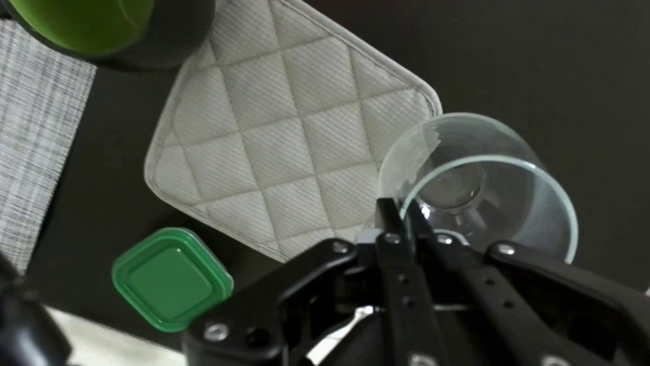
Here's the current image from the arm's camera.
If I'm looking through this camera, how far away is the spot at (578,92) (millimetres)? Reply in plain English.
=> Approximately 310 mm.
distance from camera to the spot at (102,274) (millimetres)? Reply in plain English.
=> I'd say 375 mm.
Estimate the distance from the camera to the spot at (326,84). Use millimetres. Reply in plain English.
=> I'd say 306 mm.
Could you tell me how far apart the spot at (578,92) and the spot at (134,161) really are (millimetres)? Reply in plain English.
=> Looks like 387 mm.
